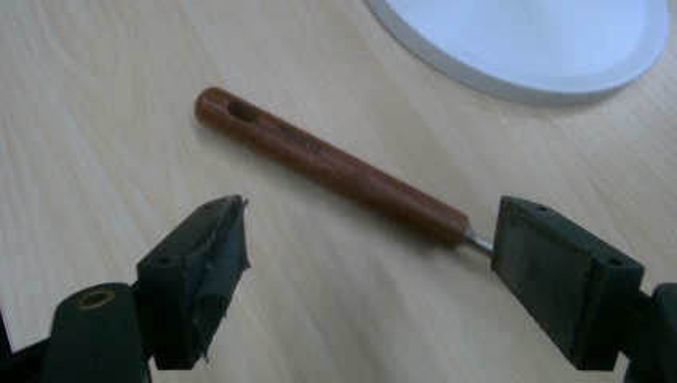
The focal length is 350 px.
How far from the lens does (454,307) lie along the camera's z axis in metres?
0.15

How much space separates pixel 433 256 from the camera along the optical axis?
15.3 cm

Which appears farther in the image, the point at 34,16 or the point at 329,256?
the point at 34,16

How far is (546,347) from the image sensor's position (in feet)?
0.48

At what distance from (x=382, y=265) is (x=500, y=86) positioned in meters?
0.12

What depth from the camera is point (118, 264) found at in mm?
133

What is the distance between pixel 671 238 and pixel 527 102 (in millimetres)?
99

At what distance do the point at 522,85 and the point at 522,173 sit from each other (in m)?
0.05

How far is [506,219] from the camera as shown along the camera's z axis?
94 mm

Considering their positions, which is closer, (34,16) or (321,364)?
(321,364)

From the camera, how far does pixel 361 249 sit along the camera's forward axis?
150 millimetres

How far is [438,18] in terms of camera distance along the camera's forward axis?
0.19 metres

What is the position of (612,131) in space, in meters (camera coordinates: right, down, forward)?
(0.156, -0.034, 0.195)

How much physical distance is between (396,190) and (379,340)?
2.38 inches

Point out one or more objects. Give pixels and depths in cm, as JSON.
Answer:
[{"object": "spatula", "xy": [332, 165], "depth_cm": 14.1}]

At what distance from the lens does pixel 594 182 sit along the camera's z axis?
0.18 metres

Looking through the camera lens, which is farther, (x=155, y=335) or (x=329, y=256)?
(x=329, y=256)

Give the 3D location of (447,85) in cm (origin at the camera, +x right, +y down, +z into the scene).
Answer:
(6.0, -5.8, 18.9)
